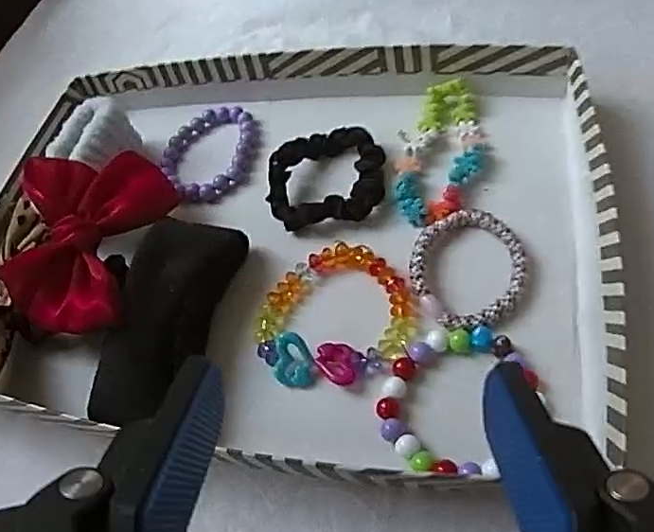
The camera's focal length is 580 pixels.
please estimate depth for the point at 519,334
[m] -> The depth is 0.234 metres.
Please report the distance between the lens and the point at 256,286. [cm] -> Somewhere near 27.6 centimetres.
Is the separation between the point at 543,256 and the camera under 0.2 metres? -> No.
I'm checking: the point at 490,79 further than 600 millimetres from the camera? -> No.
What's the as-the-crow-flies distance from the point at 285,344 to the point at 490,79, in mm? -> Best guess: 186 millimetres.
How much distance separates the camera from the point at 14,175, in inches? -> Maybe 12.4 inches.
